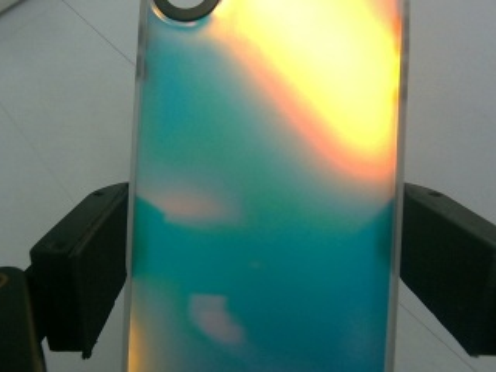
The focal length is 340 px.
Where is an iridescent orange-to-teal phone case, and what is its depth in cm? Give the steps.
Position in the image: (262, 287)
Edge pixels: (132, 184), (397, 187)
Apparent span = √((397 - 132)² + (187 - 184)²) = 265 px
True span ≈ 6.3 cm
Distance from the camera = focal length × true span / apparent span = 340 × 6.3 / 265 = 8.1 cm
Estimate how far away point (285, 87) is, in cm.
7.8
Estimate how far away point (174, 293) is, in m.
0.08
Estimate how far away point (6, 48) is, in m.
0.27
